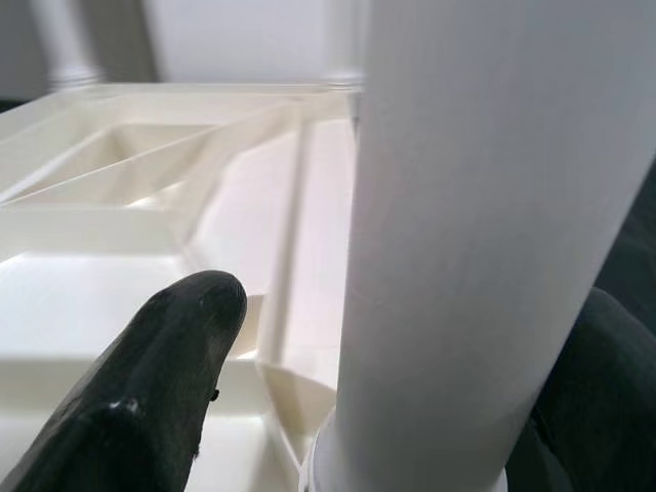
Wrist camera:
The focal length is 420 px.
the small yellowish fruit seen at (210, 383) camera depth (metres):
Not in the image
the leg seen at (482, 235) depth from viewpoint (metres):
0.05
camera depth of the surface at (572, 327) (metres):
0.07
